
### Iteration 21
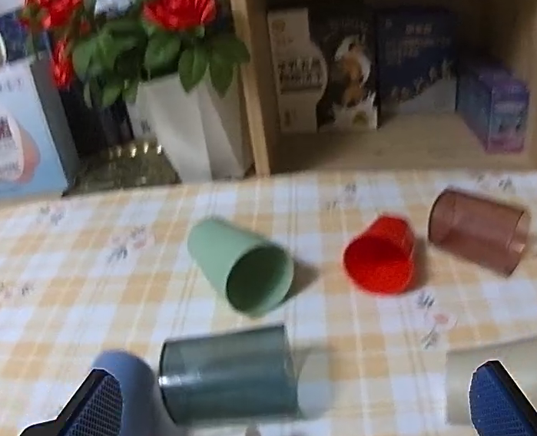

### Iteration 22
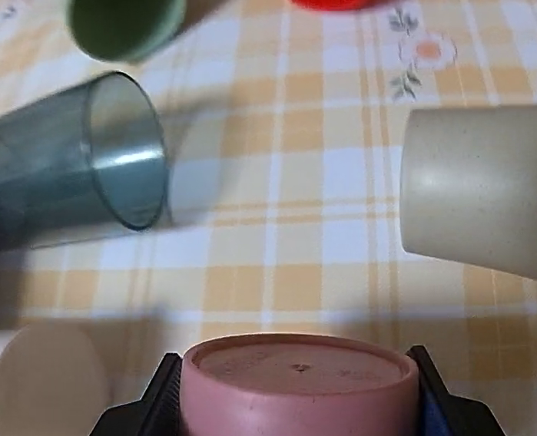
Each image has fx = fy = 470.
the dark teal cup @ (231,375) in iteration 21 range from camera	310 millimeters.
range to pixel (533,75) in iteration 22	210 millimeters.
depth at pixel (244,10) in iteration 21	531 millimeters.
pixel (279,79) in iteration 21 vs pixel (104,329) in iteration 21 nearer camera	Pixel (104,329) in iteration 21.
